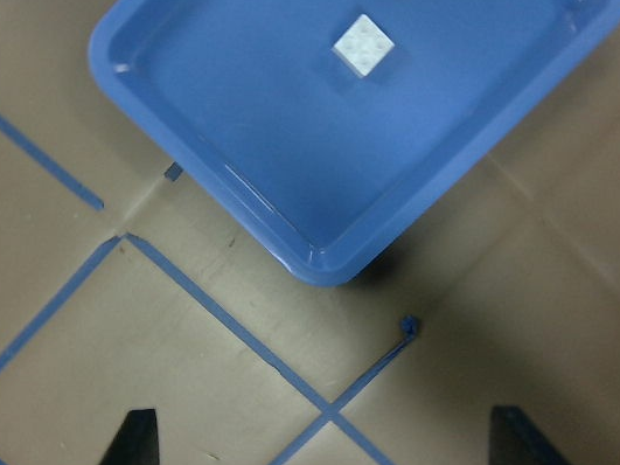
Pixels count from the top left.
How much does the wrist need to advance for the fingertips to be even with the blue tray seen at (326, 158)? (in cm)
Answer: 28.5
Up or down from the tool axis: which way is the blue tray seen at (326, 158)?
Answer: up
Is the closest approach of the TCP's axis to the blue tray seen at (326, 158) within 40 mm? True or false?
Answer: False.
